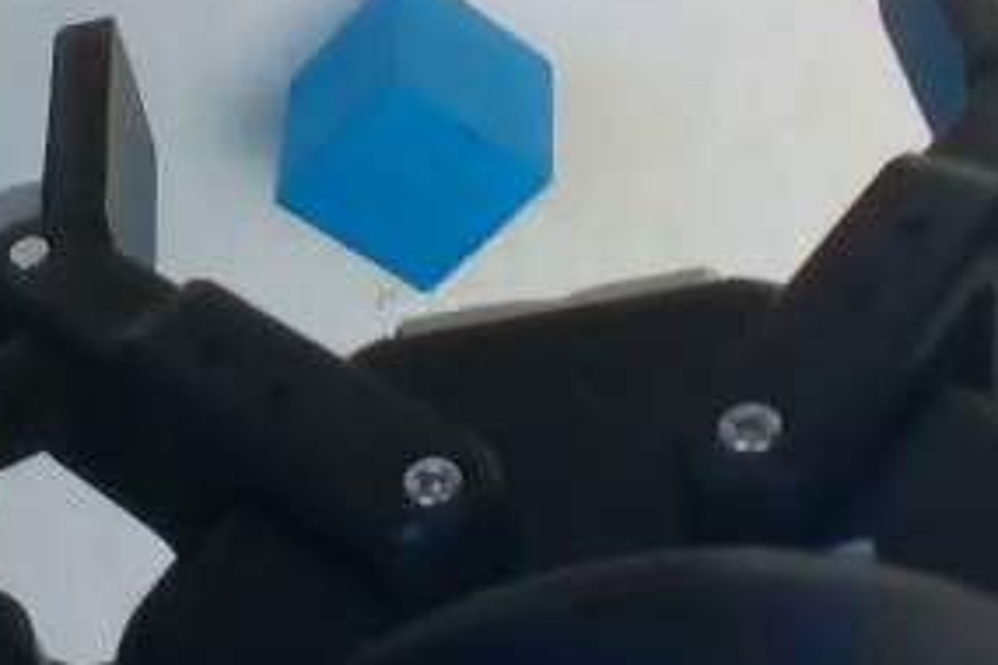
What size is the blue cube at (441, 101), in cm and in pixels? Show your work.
True span ≈ 6.8 cm
Opposite edges: (343, 244), (496, 22)
Apparent span = √((496 - 343)² + (244 - 22)²) = 270 px
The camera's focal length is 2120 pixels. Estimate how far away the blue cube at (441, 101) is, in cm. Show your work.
Distance = focal length · true span / apparent span = 2120 · 6.8 / 270 = 53.4 cm
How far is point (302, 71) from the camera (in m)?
0.548
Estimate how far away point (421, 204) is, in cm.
51.0
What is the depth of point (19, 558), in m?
0.689
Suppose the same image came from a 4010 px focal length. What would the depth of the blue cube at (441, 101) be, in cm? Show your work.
Distance = focal length · true span / apparent span = 4010 · 6.8 / 270 = 101.0 cm
